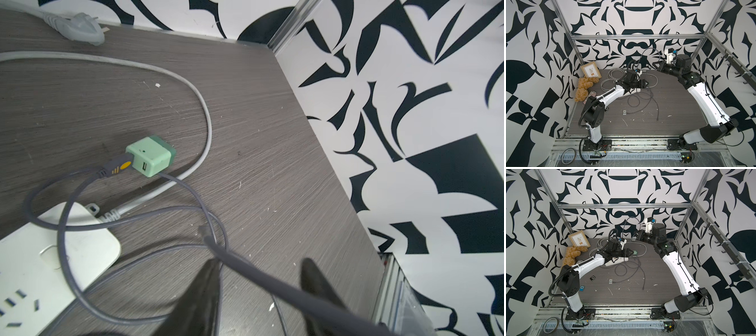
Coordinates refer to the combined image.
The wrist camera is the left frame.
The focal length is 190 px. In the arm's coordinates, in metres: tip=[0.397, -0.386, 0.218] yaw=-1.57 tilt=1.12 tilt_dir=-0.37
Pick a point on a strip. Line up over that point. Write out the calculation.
Strip: pixel (53, 259)
Where the gripper would land: (160, 277)
Offset right in the image ≈ -0.098 m
Offset up in the image ≈ 0.011 m
Image right, in the arm's axes = (cos(yaw), sin(yaw)) = (cos(-1.57), sin(-1.57)) = (0.001, -1.000)
Image up, in the arm's axes = (-sin(yaw), cos(yaw)) = (1.000, 0.001)
Move = offset right * image right + offset up * image up = -0.098 * (0.001, -1.000) + 0.011 * (1.000, 0.001) = (0.011, 0.098) m
New position = tip + move = (0.397, -0.386) + (0.011, 0.098) = (0.408, -0.288) m
Length of the move = sqrt(0.011^2 + 0.098^2) = 0.099 m
Lined up already (within 0.02 m)? 0.099 >= 0.02, so no
